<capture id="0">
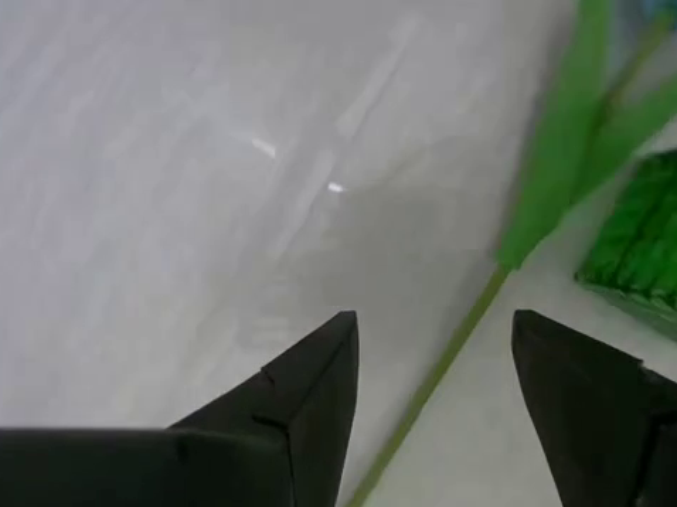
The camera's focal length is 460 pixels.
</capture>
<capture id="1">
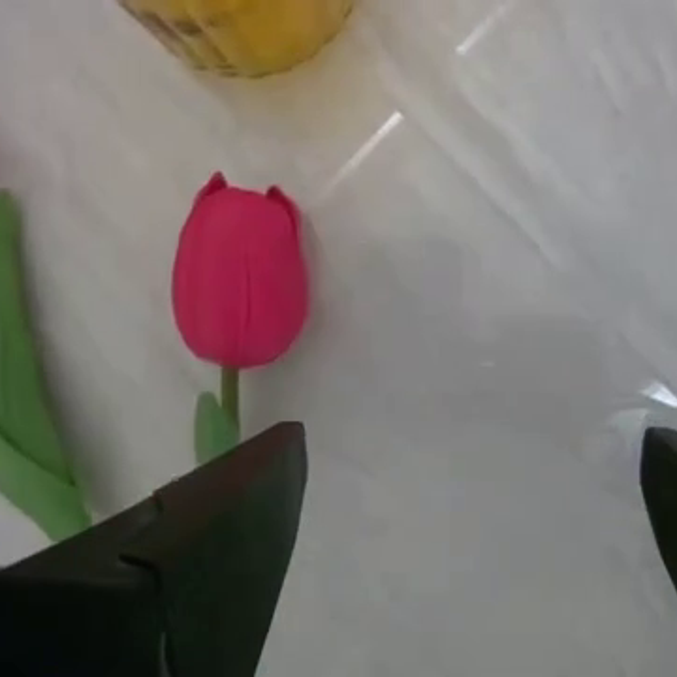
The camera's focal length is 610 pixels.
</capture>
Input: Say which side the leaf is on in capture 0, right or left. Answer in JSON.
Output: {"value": "right"}
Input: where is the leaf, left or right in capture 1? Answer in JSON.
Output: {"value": "left"}
